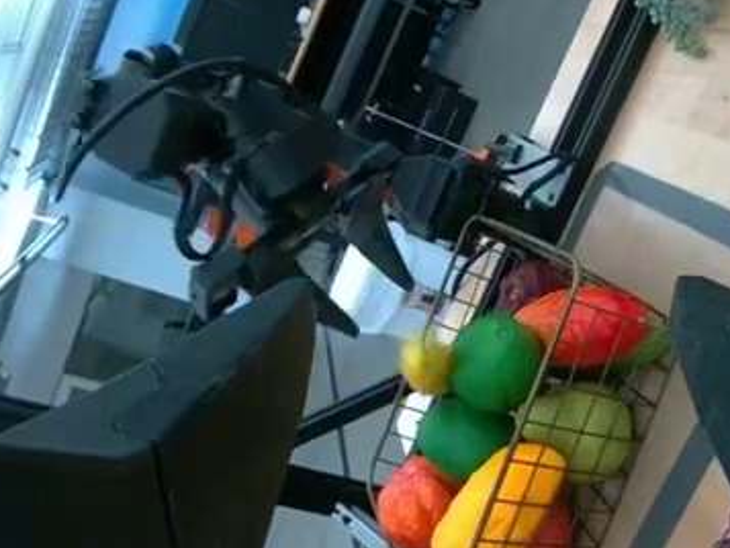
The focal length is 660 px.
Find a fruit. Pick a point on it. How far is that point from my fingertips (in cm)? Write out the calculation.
Where the fingertips would meet: at (491, 303), depth ≈ 10.9 cm
Fruit: at (495, 348), depth ≈ 47.3 cm
Ahead = object depth − fingertip depth = 47.3 − 10.9 = 36.4 cm
Right of the fingertips ≈ 3.8 cm
Down from the fingertips ≈ 9.4 cm
Total distance = √(ahead² + right² + down²) = √(36.4² + 3.8² + 9.4²) = 37.8 cm
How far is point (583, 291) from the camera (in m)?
0.485
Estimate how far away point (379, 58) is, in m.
4.202
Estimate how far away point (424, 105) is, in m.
3.846
